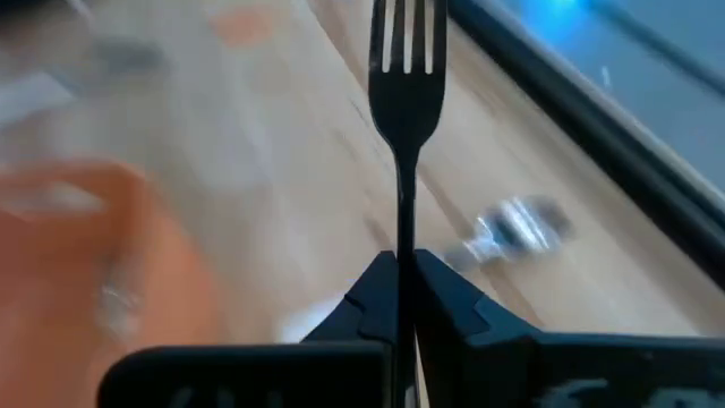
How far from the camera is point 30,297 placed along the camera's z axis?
8.27 inches

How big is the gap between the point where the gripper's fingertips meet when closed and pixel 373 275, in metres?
0.03

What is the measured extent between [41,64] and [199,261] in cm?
29.2

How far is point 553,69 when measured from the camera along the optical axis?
24.6cm

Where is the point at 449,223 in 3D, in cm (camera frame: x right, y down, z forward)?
(4.6, 1.1, 21.2)

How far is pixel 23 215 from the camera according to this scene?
0.599 ft

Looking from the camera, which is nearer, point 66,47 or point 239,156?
point 239,156

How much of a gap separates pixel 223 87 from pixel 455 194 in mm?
204

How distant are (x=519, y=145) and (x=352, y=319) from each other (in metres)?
0.20

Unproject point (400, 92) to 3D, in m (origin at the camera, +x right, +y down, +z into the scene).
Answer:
(0.009, -0.031, 0.102)

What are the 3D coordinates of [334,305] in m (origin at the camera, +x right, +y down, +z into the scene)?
(-0.018, 0.053, 0.195)

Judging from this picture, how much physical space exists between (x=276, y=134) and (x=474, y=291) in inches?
8.51

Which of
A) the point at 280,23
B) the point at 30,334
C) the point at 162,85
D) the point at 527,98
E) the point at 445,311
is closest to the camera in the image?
the point at 445,311

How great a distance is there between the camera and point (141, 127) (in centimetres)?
28.0

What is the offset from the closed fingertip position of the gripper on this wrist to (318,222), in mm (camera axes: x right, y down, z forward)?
(-41, -8, 112)

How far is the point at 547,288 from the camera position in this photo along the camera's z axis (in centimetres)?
18.7

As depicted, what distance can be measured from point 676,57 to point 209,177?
0.96 meters

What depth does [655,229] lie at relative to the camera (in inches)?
7.77

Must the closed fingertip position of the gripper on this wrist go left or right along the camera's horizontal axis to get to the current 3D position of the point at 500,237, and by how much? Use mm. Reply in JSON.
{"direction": "right", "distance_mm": 62}

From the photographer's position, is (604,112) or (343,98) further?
(343,98)

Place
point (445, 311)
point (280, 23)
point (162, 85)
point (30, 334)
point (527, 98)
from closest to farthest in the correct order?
point (445, 311) → point (30, 334) → point (527, 98) → point (162, 85) → point (280, 23)

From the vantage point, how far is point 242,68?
0.30 metres

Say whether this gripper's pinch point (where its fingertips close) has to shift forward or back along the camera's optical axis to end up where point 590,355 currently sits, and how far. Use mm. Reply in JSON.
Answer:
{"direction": "back", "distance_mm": 75}

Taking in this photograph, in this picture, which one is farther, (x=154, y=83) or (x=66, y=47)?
(x=66, y=47)

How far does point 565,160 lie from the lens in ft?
0.74

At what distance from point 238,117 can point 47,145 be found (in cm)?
15.2

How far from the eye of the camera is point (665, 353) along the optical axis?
35 millimetres
